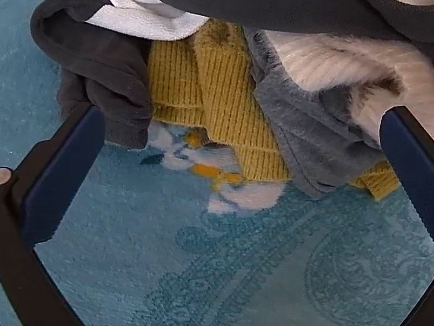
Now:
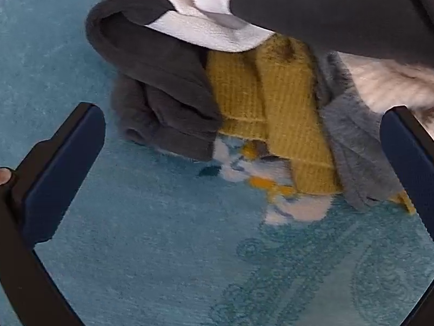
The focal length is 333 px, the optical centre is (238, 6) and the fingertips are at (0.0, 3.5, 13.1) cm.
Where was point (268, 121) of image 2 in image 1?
[204, 107]
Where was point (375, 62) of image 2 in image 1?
[304, 38]
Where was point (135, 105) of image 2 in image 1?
[75, 97]
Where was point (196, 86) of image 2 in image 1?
[128, 75]
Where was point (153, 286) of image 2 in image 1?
[89, 272]
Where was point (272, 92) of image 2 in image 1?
[205, 77]
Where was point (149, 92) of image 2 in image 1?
[87, 84]
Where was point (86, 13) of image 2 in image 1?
[31, 14]
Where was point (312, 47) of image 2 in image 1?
[243, 28]
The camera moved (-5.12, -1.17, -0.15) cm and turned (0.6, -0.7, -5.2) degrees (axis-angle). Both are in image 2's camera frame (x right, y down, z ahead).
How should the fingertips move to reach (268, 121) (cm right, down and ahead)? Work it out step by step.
Same point in image 1: (204, 107)
Lens distortion: small
Without the rotation = (204, 107) rotated by (-0.6, 0.7, 5.2) degrees = (199, 107)
Disparity in x = 199 - 268 = -69 px
Pixels from centre = 199 - 238 = -39 px
Depth = (focal length · move right - pixels from centre · move ahead) / disparity = (333 · (-5.12) - (-39) · (-0.15)) / (-69) = (-1704.96 - 5.85) / (-69) = -1710.81 / (-69) = 24.8 cm
Right of the camera ≈ 2.4 cm
Down from the camera ≈ 8.9 cm
From the fingertips = (right, down, depth) - fingertips = (2.4, 8.9, 24.8) - (0.0, 3.5, 13.1) = (2.4, 5.4, 11.7) cm
Between the fingers? no
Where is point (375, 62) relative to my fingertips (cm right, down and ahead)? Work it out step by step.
Same point in image 1: (304, 38)
Lens distortion: too large to triangulate
Estimated depth ≈ 21.2 cm
Right of the camera ≈ 9.4 cm
Down from the camera ≈ 3.8 cm
From the fingertips = (right, down, depth) - fingertips = (9.4, 3.8, 21.2) - (0.0, 3.5, 13.1) = (9.4, 0.3, 8.1) cm
Between the fingers? no
